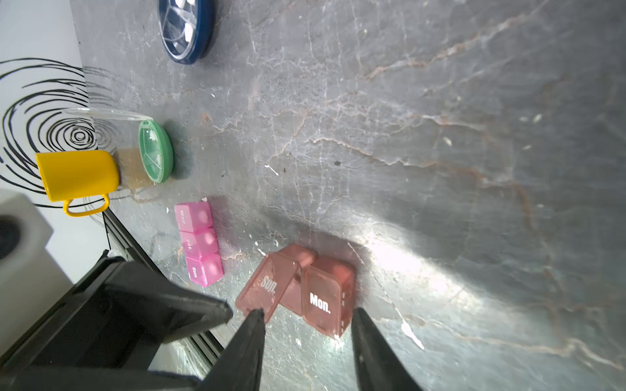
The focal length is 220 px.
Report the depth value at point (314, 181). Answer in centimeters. It's 14.7 centimeters away.
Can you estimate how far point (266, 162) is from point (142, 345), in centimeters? That's roughly 15.1 centimeters.
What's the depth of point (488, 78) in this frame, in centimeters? Close to 8.5 centimeters.
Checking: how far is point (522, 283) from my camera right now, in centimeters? The camera is 9.0 centimeters from point (522, 283).
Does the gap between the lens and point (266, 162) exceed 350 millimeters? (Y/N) N.
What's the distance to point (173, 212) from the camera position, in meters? About 0.307 meters.
